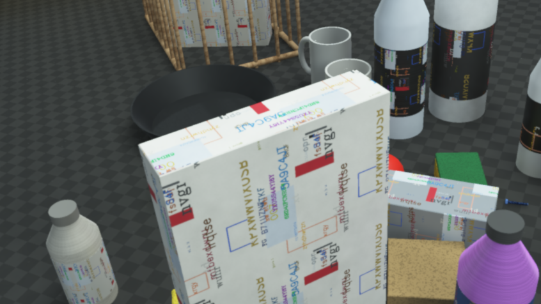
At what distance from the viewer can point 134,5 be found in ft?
5.006

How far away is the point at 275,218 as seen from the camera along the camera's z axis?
51.8 cm

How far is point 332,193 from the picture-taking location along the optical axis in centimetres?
53.6

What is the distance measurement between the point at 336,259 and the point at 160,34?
856 mm

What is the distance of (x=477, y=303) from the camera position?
0.555 m

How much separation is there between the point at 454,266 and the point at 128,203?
456 mm

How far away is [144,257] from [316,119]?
40.2 centimetres

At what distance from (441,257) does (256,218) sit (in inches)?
11.01

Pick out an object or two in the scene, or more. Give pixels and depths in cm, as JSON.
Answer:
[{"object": "bottle", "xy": [497, 267], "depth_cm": 53.6}, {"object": "box", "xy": [422, 273], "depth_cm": 67.7}]

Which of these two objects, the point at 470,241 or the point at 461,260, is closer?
the point at 461,260

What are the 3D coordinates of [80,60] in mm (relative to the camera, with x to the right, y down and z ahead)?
(-393, -188, 1295)

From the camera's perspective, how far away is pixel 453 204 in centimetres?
71.3

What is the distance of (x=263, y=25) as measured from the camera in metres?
1.249

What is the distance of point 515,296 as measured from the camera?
0.537 metres

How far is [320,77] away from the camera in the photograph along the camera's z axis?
3.449 ft

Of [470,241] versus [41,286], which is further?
[41,286]

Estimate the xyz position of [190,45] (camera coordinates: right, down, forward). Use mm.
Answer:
(-166, -221, 1297)
